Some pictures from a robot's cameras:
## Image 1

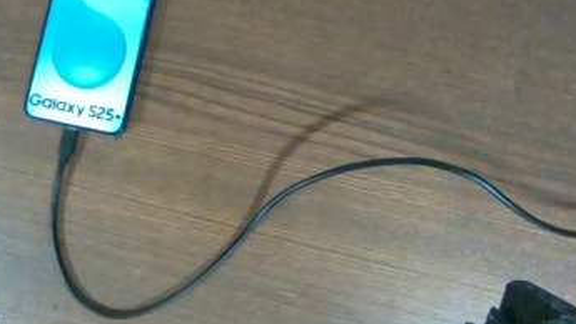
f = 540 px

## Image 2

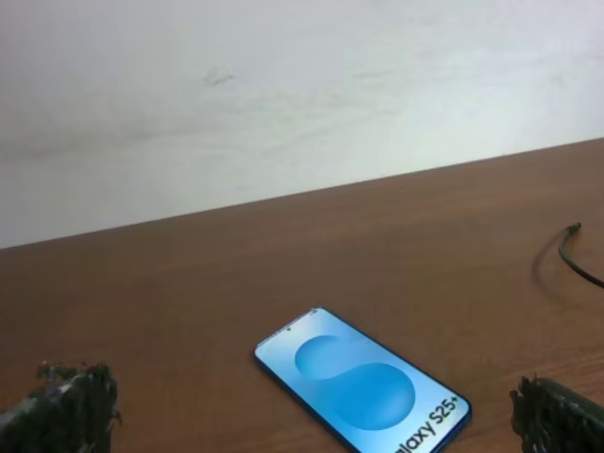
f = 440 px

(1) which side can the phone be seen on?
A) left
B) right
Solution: B
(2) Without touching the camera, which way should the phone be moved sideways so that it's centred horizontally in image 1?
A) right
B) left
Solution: A
